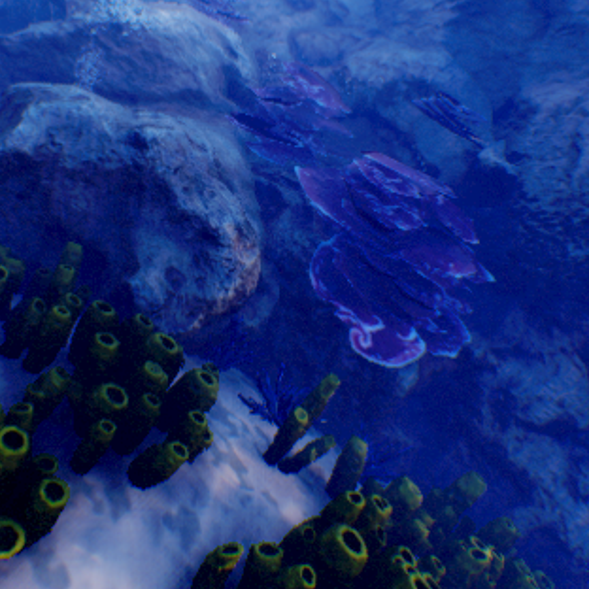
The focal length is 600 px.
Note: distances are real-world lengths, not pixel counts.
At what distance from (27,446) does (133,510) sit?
0.88 metres

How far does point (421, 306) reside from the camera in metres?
5.55

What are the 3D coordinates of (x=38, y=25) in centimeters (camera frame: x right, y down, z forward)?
(-336, -351, 715)

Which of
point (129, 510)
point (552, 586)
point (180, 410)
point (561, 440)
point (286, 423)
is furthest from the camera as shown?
point (561, 440)

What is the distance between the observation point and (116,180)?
4.63m

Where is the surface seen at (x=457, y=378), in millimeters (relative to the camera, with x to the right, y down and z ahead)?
(1556, 745, 6304)

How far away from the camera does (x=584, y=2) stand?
6258 mm

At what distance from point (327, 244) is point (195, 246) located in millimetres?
1547

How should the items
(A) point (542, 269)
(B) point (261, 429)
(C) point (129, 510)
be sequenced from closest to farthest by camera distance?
(C) point (129, 510) < (B) point (261, 429) < (A) point (542, 269)

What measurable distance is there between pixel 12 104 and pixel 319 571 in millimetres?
4165

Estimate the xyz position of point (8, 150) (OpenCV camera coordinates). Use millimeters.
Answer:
(-2183, -1100, 4306)

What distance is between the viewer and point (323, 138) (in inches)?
304

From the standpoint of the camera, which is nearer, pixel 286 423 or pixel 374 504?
pixel 374 504

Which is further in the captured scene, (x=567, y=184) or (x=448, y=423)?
(x=448, y=423)

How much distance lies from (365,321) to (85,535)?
272 centimetres

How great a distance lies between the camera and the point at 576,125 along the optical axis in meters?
5.67

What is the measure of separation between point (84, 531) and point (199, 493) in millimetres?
756

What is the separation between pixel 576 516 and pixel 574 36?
464 centimetres

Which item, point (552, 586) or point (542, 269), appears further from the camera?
point (542, 269)

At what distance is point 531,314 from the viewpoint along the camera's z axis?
20.2ft

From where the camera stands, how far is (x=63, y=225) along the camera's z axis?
185 inches

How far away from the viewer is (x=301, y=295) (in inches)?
229

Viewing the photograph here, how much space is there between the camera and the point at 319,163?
7.30 meters
